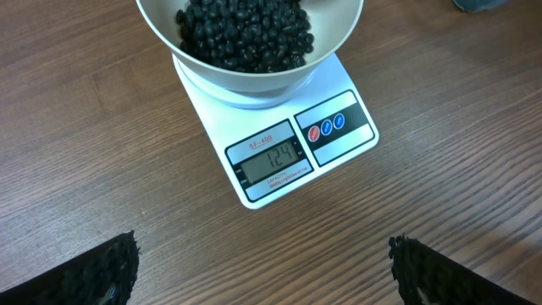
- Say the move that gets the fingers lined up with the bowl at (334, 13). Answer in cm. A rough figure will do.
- Move the gripper 5 cm to the right and 8 cm up.
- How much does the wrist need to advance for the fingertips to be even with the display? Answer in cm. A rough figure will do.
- I'd say 16 cm.
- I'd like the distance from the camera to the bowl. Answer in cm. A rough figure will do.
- Its depth is about 24 cm.
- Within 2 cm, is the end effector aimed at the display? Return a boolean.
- False
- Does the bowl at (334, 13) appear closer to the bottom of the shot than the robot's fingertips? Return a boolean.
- False.
